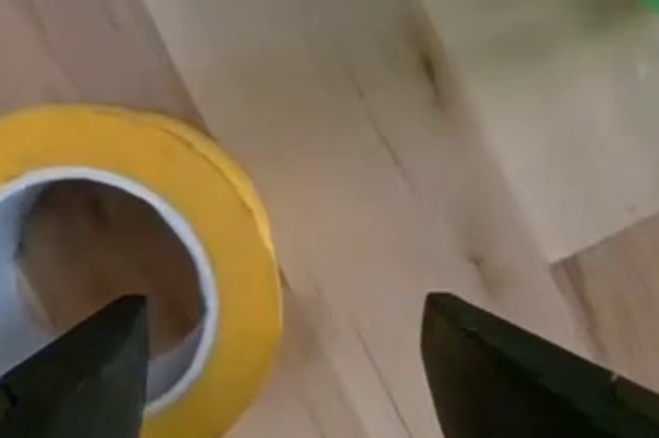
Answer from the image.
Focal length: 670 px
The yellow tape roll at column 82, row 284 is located four centimetres from the end effector's fingertips.
